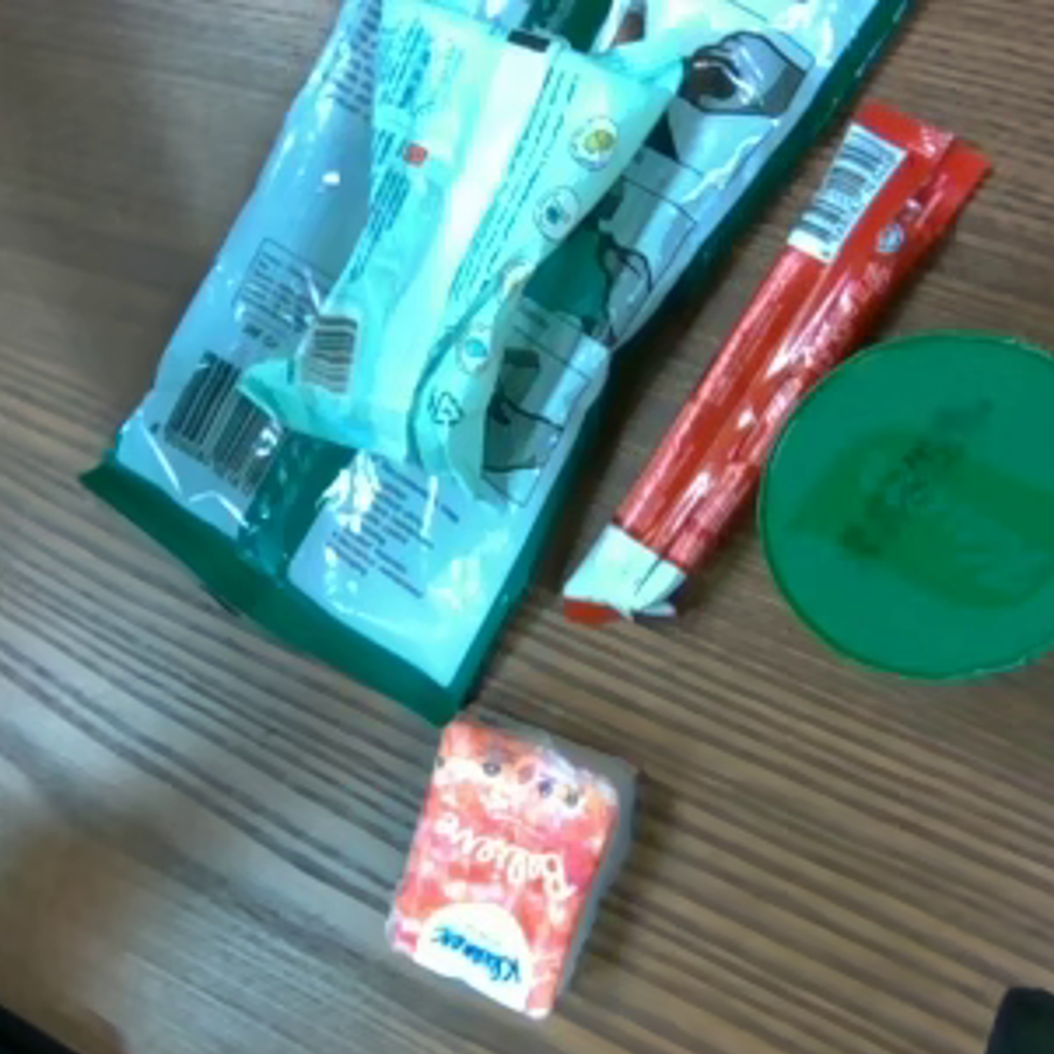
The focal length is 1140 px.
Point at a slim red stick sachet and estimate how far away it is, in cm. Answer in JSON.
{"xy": [775, 358], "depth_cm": 28.7}
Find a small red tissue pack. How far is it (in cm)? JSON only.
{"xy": [516, 870], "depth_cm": 31.6}
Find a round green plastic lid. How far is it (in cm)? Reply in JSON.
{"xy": [950, 502], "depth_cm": 21.0}
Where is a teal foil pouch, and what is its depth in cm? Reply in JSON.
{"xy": [453, 299], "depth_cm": 28.0}
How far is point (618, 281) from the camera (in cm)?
29.3
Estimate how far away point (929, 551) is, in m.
0.212
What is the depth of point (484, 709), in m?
0.339
